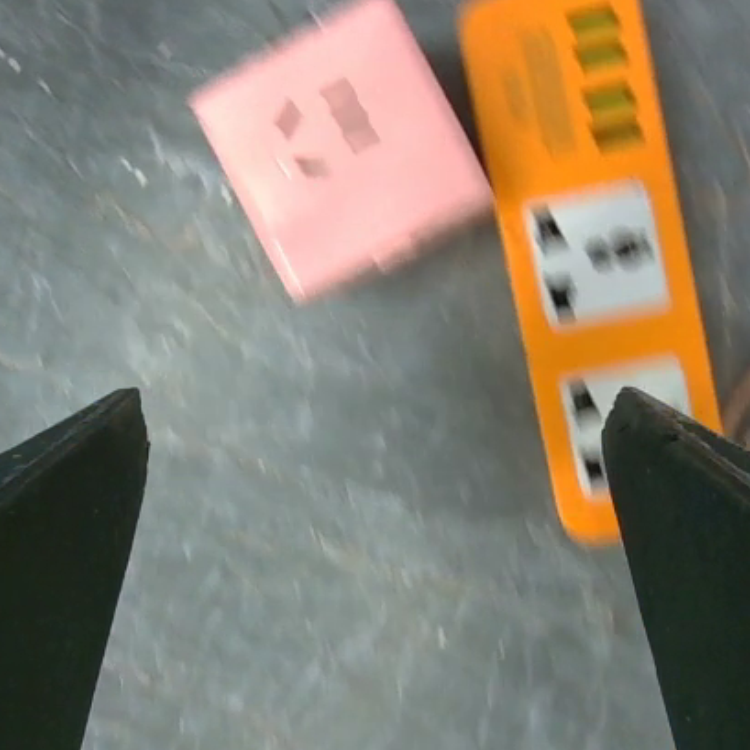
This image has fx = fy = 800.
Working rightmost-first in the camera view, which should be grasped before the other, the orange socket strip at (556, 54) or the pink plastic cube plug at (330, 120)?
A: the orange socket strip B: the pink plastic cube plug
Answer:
A: the orange socket strip
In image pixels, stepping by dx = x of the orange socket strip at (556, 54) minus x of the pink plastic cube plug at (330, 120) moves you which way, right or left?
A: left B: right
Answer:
B: right
